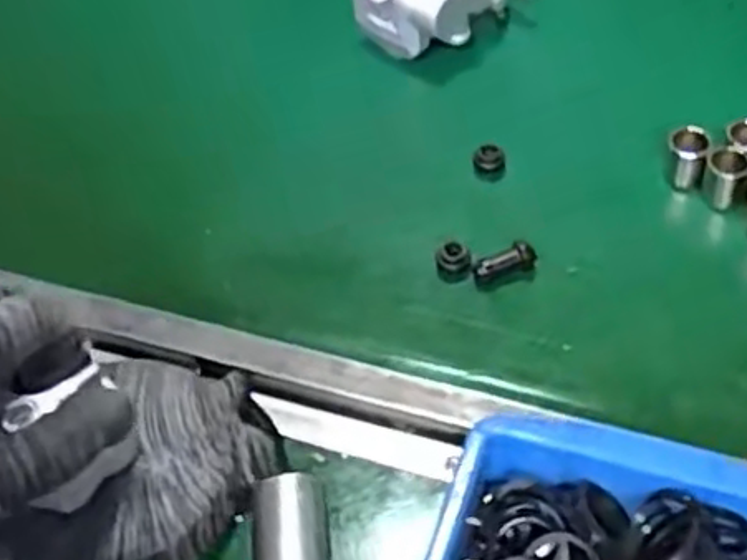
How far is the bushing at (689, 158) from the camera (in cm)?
54.3
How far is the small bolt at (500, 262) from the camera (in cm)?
49.8
